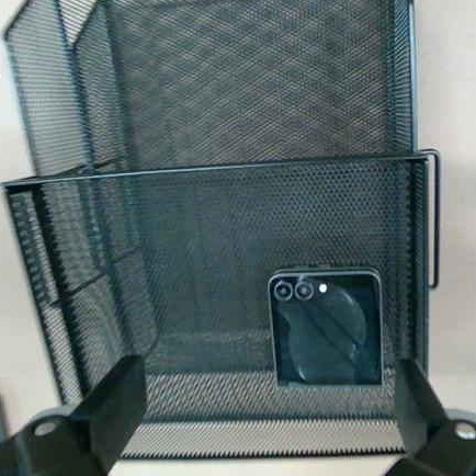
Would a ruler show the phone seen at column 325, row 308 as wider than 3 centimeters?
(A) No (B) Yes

B

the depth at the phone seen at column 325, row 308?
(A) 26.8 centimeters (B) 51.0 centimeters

A

